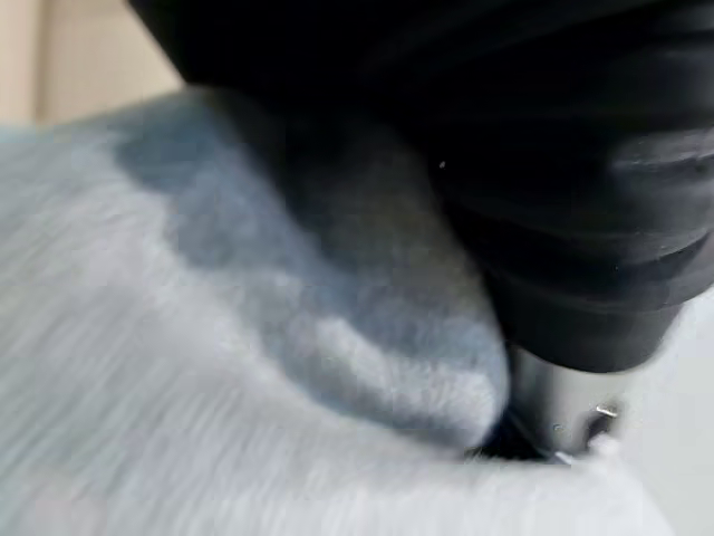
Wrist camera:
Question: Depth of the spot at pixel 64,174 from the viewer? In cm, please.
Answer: About 6.6 cm

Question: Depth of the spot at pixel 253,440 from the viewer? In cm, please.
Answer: About 6.1 cm

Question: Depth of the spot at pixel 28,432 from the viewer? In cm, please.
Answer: About 5.0 cm

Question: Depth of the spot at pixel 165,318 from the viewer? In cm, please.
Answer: About 6.4 cm

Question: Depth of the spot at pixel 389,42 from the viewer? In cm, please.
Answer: About 6.2 cm

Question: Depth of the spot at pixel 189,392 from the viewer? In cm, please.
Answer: About 6.0 cm

